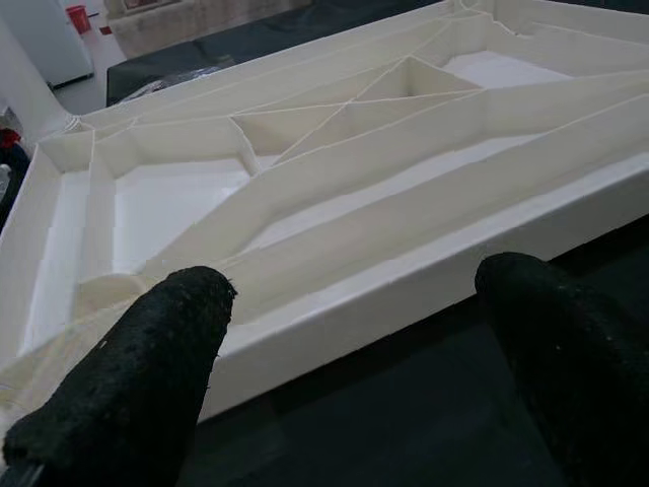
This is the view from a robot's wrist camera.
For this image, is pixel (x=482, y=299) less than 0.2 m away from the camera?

Yes

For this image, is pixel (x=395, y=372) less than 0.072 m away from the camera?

No

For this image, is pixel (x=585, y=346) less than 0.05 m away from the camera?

No

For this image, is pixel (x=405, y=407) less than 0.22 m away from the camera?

Yes

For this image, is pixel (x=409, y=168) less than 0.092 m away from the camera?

No

